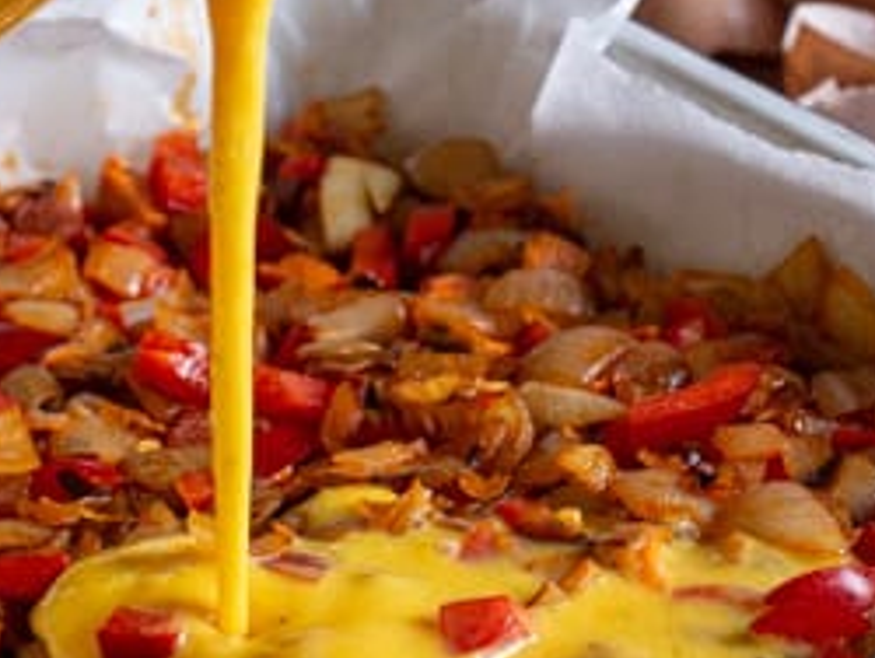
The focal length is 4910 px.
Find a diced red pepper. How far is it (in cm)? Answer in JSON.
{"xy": [684, 411], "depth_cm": 85.5}
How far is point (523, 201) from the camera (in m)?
0.944
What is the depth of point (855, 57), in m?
1.000
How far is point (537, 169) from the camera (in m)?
0.953
